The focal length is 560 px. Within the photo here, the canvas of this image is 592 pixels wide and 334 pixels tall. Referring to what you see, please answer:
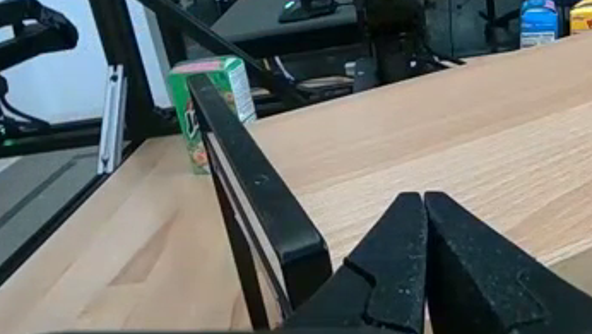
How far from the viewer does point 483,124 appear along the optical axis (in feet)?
0.83

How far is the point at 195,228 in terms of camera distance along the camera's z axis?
53.7cm

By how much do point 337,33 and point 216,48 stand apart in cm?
37.3

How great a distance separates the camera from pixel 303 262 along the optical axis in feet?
0.41

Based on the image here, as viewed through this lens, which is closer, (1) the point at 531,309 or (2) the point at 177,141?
(1) the point at 531,309

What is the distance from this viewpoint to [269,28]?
110.9 cm

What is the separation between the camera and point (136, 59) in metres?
0.78

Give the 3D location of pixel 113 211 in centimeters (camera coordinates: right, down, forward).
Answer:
(-18.5, 4.4, 61.3)

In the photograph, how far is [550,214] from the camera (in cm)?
17.5

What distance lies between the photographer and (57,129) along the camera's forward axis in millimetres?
874

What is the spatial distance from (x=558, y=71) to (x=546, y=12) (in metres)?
0.31

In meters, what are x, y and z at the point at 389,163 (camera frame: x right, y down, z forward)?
(0.040, -0.002, 0.234)

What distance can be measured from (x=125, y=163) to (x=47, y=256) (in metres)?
0.21

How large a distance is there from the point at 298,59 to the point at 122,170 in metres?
0.53

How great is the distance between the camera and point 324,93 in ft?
2.58

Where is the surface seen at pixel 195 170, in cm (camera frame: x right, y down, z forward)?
(-11.2, 0.2, 66.4)

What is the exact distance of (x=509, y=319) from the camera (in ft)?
0.20

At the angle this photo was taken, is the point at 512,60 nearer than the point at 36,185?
Yes

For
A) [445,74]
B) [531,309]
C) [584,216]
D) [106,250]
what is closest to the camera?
[531,309]

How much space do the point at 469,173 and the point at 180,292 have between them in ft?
0.97

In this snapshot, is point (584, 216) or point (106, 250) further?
point (106, 250)

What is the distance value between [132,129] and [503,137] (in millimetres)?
655

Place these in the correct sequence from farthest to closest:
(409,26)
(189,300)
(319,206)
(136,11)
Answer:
(136,11) → (409,26) → (189,300) → (319,206)
